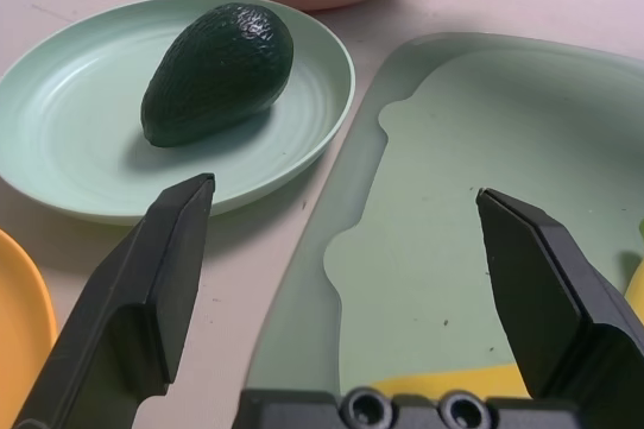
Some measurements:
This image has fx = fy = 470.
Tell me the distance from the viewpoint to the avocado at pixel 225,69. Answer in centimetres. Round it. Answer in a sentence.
The avocado at pixel 225,69 has a depth from the camera of 23 centimetres.

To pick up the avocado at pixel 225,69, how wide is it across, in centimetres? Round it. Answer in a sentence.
The real-world width of the avocado at pixel 225,69 is close to 5 centimetres.

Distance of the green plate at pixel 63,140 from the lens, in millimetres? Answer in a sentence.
In this image, the depth of the green plate at pixel 63,140 is roughly 255 millimetres.

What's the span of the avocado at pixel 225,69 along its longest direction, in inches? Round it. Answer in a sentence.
Physically, the avocado at pixel 225,69 is about 3 inches in length.

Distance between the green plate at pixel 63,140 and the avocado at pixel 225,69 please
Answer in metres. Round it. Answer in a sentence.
As the crow flies, the green plate at pixel 63,140 to the avocado at pixel 225,69 is 0.10 metres.

